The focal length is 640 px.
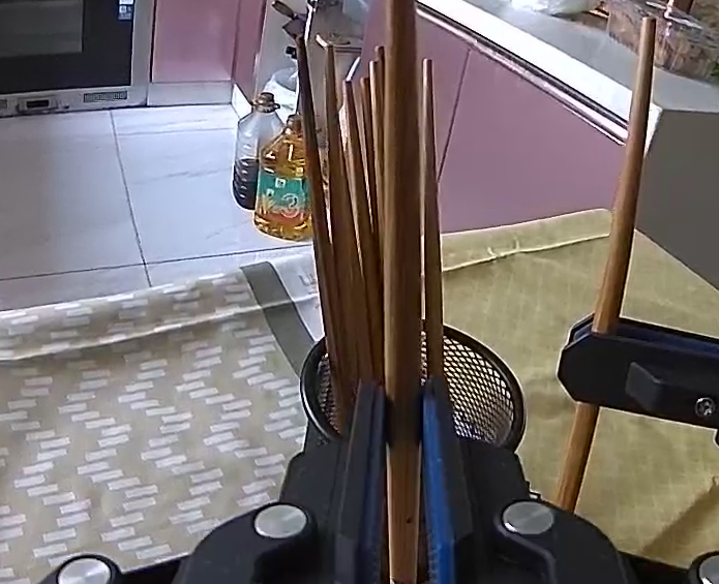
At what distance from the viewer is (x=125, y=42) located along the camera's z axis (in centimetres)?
213.5

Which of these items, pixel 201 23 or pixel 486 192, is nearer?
pixel 486 192

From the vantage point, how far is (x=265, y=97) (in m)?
1.719

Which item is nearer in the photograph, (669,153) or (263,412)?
(263,412)

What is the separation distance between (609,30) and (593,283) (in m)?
0.740

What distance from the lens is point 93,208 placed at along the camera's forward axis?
5.727 ft

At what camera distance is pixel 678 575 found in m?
0.072

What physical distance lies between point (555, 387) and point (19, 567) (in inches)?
12.80

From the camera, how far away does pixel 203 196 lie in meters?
1.887

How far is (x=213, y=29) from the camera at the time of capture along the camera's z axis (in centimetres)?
225.4

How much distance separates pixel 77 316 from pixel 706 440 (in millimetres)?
400

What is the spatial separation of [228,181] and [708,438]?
1.799 metres

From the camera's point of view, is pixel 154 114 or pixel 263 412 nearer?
pixel 263 412

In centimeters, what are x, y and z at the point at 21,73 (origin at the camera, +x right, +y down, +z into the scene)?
(-126.7, -77.3, 202.0)

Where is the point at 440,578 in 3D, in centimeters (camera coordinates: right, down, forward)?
(1.0, 3.7, 7.5)

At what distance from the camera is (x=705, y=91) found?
0.840 m

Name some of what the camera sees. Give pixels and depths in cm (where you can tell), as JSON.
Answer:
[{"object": "patterned cloth", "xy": [33, 443], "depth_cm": 29.1}, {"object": "black mesh holder", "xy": [478, 381]}, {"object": "wooden chopstick", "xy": [400, 206], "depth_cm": 10.9}]

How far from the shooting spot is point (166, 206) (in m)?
1.816
